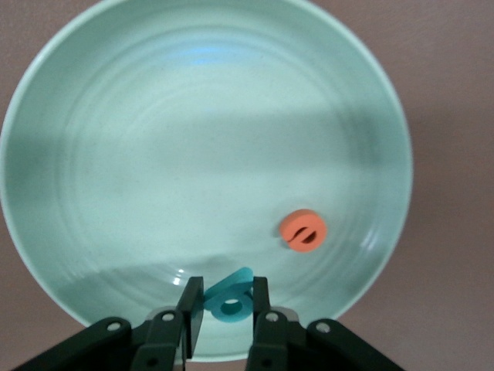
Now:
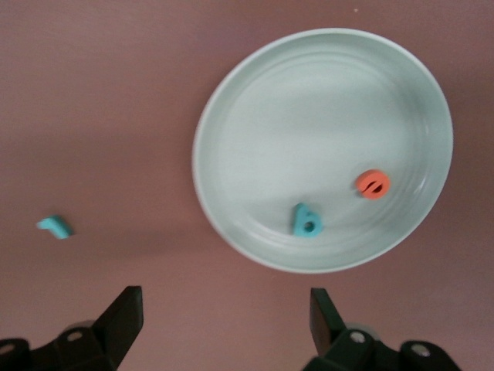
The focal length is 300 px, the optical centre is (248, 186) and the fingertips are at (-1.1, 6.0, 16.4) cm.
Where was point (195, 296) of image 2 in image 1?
out of view
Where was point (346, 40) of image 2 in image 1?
[261, 6]
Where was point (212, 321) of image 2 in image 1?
out of view
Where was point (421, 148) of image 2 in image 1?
[369, 182]
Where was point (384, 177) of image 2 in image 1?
[319, 221]
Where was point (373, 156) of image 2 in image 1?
[304, 191]
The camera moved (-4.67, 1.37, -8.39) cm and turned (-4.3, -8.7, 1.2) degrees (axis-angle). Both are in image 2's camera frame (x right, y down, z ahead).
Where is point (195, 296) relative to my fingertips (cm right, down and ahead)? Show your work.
Match in image 1: out of view, so can't triangulate
Depth by eye ≈ 32.5 cm
Right of the camera = (x - centre x) * depth / focal length = (195 - 248) * 32.5 / 300 = -5.7 cm
Down from the camera = (y - centre y) * depth / focal length = (296 - 186) * 32.5 / 300 = 11.9 cm
From the fingertips = (right, down, depth) - fingertips = (-5.7, 11.9, 32.5) - (-1.1, 6.0, 16.4) = (-4.6, 5.9, 16.1) cm
Between the fingers? no
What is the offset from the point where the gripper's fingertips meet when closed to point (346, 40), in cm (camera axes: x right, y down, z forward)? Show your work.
Match in image 1: (261, 6)
Lens distortion: small
Corrected for the turn = (261, 6) rotated by (4.3, 8.7, -1.2) degrees = (305, -31)
Disparity in y = -31 - 40 = -71 px
Pixels from centre = -31 - 186 = -217 px
Depth = (focal length * move down - pixels from centre * move ahead) / disparity = (300 * 1.37 - (-217) * (-8.39)) / (-71) = (411 - 1820.63) / (-71) = -1409.63 / (-71) = 19.9 cm
Right of the camera = (x - centre x) * depth / focal length = (346 - 248) * 19.9 / 300 = 6.5 cm
Down from the camera = (y - centre y) * depth / focal length = (40 - 186) * 19.9 / 300 = -9.7 cm
From the fingertips = (right, down, depth) - fingertips = (6.5, -9.7, 19.9) - (-1.1, 6.0, 16.4) = (7.6, -15.7, 3.5) cm
Between the fingers? no
